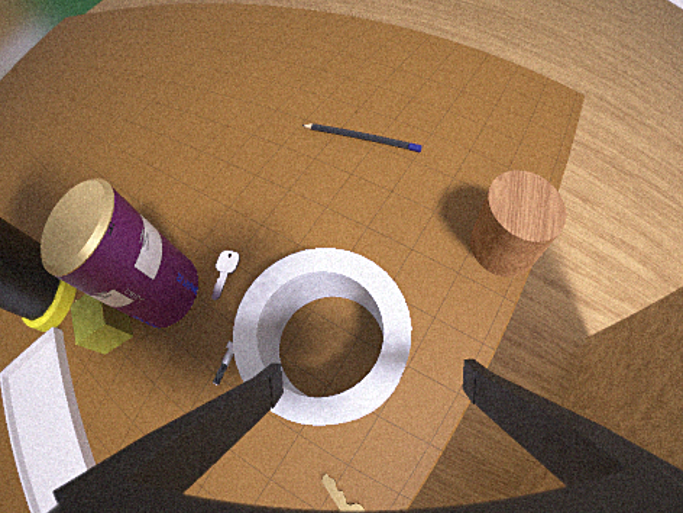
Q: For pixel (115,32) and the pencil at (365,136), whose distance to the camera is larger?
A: pixel (115,32)
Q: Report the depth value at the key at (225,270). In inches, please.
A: 11.0 in
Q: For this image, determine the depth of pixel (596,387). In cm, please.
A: 59.8 cm
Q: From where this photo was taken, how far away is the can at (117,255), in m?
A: 0.183 m
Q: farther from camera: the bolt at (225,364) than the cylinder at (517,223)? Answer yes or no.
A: yes
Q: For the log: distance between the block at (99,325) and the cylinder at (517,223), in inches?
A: 12.2 in
